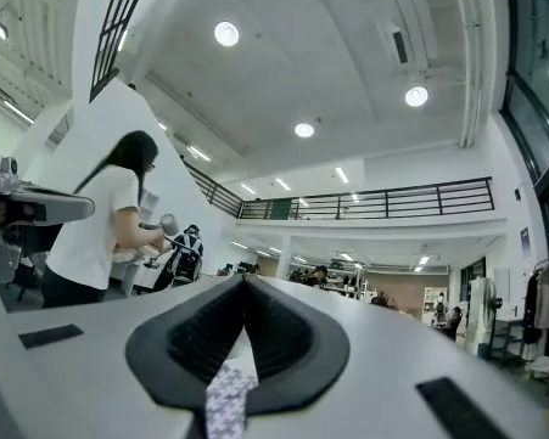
Question: How much distance separates the camera from the point at (373, 83)? I need it in m. Format: JSON
Answer: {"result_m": 2.96}

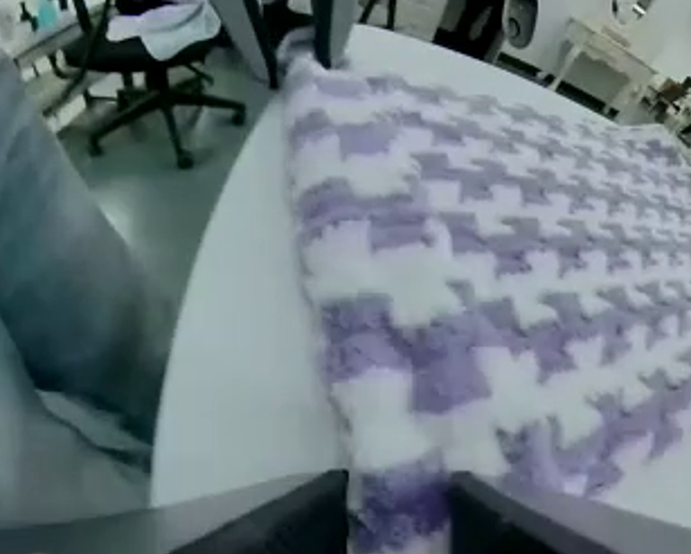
Question: How much distance separates the camera from the point at (210, 395)? I need it in m. Format: JSON
Answer: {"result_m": 0.12}

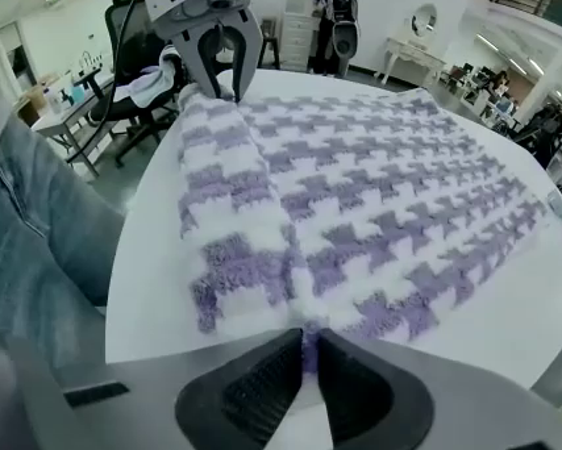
Question: How much distance separates the camera from the point at (337, 179)? I need it in m. Format: JSON
Answer: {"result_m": 0.18}

